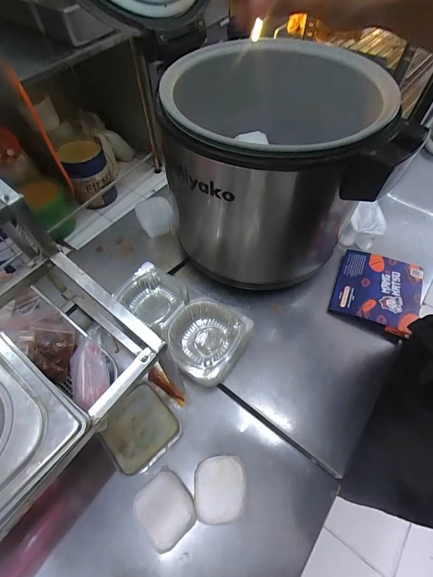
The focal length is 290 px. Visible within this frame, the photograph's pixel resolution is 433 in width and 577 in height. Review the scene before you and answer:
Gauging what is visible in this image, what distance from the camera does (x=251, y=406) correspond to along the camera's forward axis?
50.5cm

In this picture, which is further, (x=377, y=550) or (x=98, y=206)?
(x=98, y=206)

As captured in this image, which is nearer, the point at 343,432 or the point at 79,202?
the point at 343,432

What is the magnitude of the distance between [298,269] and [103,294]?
1.422ft

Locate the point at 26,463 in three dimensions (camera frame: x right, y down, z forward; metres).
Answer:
(-0.159, 0.146, 0.239)

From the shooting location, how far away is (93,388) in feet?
1.366

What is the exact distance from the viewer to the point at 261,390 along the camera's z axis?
0.519 meters

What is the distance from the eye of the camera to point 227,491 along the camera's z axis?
1.299 ft

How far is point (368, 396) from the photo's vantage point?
1.630 feet

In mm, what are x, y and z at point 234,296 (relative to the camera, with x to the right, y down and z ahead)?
(40, 17, 620)

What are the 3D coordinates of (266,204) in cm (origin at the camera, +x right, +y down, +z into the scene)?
(8.7, -14.6, 49.6)

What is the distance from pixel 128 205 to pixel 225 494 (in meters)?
1.816

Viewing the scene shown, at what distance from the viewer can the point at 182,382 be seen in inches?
19.86

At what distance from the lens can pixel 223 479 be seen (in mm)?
405

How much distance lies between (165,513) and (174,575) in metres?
0.088

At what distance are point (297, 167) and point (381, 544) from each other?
1.375 metres

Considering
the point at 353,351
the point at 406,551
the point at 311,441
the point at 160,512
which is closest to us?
the point at 160,512

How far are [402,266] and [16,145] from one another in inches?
71.82

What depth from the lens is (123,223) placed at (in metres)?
0.695

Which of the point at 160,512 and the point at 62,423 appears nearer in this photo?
the point at 62,423

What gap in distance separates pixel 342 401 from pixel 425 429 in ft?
0.486

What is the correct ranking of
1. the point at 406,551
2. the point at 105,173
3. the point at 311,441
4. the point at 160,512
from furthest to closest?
the point at 105,173
the point at 406,551
the point at 311,441
the point at 160,512

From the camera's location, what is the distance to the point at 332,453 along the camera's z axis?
0.461 metres
